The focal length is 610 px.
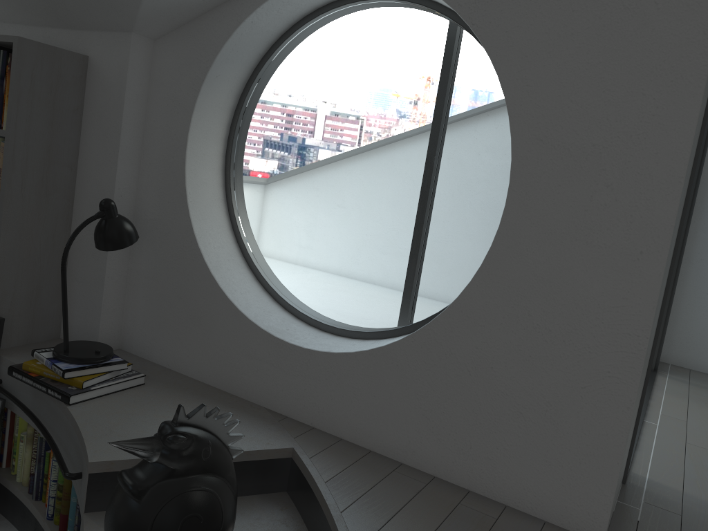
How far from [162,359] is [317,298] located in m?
18.8

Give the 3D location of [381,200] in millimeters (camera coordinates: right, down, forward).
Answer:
(1013, -1742, 22739)

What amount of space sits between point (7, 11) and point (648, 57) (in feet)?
9.25

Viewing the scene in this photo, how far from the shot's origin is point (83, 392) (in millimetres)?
2336

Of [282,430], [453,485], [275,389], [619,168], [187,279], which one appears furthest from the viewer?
[187,279]

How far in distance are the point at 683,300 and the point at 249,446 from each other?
360 cm

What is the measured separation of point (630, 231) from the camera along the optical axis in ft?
6.11

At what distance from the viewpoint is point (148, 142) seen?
286 centimetres

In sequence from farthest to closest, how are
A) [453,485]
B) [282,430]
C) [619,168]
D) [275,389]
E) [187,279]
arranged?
[187,279], [275,389], [282,430], [453,485], [619,168]

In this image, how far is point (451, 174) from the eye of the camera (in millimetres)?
39087

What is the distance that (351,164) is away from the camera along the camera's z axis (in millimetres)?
22780

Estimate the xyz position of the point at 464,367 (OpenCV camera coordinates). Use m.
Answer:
(0.38, 0.42, 2.13)

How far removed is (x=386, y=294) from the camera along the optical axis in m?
22.3

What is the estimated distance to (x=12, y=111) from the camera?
258 centimetres

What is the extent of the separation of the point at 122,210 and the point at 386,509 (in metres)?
1.79

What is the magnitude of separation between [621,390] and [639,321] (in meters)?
0.22

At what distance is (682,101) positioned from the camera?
5.85ft

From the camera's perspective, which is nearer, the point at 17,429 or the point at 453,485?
the point at 453,485

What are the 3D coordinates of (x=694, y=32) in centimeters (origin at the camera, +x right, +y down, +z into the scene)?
(98, -62, 176)

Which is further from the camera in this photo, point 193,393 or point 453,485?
point 193,393

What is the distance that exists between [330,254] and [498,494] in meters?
20.9

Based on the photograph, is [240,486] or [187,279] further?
[187,279]

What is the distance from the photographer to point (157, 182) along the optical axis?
9.30 feet
